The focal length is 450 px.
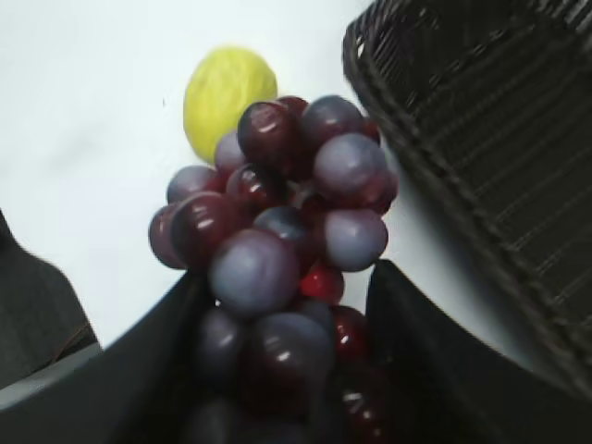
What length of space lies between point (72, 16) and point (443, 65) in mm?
344

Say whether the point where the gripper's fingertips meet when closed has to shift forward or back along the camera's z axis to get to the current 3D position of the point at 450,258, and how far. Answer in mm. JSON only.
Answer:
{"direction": "forward", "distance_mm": 192}

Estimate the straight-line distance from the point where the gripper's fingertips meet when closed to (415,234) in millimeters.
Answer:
222

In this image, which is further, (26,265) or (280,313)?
(26,265)

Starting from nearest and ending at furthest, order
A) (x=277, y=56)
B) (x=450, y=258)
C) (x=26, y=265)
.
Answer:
(x=450, y=258)
(x=277, y=56)
(x=26, y=265)

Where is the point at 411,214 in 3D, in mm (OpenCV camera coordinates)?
(82, 7, 330)

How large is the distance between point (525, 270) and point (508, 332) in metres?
0.081

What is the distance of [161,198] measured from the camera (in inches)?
14.56

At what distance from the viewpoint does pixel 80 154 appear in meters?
0.395

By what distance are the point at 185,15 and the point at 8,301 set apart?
43.82 inches

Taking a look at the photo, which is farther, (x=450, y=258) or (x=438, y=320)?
(x=450, y=258)

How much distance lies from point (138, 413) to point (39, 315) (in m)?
1.317

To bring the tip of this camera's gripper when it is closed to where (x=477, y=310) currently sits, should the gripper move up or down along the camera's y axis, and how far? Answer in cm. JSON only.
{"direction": "down", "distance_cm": 4.4}

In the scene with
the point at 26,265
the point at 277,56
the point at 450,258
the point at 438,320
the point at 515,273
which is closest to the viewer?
the point at 438,320

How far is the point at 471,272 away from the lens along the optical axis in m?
0.307

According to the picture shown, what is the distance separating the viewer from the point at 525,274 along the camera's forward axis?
0.763 feet

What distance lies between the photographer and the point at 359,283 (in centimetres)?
33.1

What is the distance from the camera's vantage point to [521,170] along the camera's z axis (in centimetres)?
32.9

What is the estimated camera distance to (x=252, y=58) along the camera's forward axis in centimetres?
33.2

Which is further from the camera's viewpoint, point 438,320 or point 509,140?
point 509,140

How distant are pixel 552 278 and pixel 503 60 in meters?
0.169

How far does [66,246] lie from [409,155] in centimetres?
28.4

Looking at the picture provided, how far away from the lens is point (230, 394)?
0.097 m

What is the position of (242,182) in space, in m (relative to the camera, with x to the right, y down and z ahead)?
(-0.015, -0.006, 0.126)

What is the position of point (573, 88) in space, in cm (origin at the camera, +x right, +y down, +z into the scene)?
(20.5, -8.7, 34.2)

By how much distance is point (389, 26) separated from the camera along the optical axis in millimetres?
314

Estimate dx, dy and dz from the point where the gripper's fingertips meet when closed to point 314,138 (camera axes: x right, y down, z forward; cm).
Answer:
(0.6, -4.4, 0.2)
